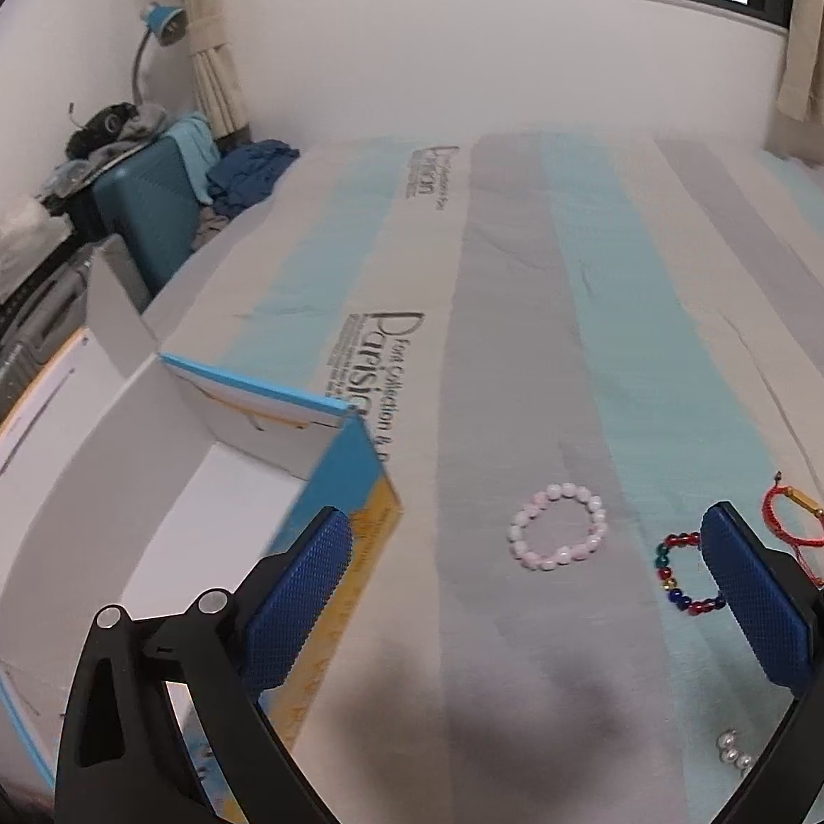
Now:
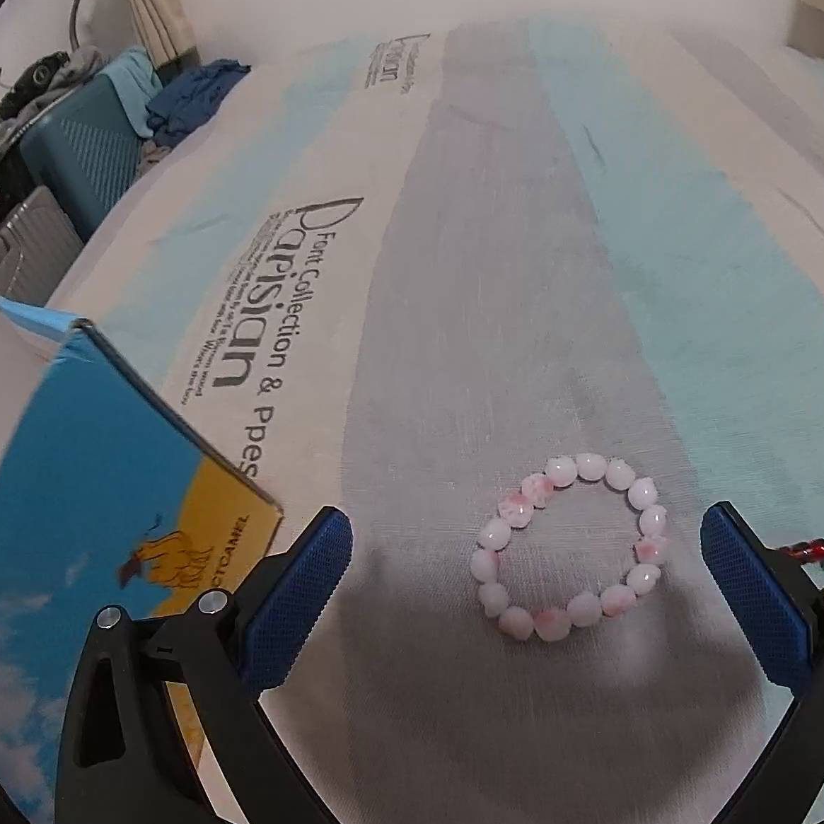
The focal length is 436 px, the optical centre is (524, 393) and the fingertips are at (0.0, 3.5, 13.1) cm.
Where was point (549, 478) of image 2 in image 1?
[547, 494]
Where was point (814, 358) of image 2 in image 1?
[714, 436]
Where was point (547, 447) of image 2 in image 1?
[548, 480]
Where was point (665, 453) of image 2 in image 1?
[609, 485]
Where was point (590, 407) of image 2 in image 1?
[570, 461]
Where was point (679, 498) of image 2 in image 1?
[615, 508]
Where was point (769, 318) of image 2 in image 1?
[689, 412]
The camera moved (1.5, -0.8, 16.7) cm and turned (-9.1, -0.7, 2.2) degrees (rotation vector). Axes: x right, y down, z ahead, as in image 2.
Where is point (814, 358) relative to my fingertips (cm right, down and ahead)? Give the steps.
In image 1: (714, 436)
Lens distortion: too large to triangulate
Depth: about 20.4 cm
Right of the camera: about 16.2 cm
Down from the camera: about -1.9 cm
Offset = (right, down, depth) - fingertips = (16.2, -1.9, 20.4) - (0.0, 3.5, 13.1) = (16.2, -5.4, 7.3) cm
Is that point where the fingertips would close? no
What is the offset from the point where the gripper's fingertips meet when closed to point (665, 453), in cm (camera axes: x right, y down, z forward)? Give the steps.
In image 1: (609, 485)
Lens distortion: small
With the camera's turn undone = (609, 485) rotated by (9.1, 0.7, -2.2) degrees = (615, 411)
Parallax in x = 615 - 665 = -50 px
Pixels from centre = 615 - 524 = 91 px
Depth = (focal length * move right - pixels from centre * move ahead) / parallax = (436 * 1.5 - 91 * 16.7) / (-50) = (654 - 1519.7) / (-50) = -865.7 / (-50) = 17.3 cm
Right of the camera: about 5.9 cm
Down from the camera: about 2.5 cm
Offset = (right, down, depth) - fingertips = (5.9, 2.5, 17.3) - (0.0, 3.5, 13.1) = (5.9, -1.0, 4.2) cm
Is that point where the fingertips would close? no
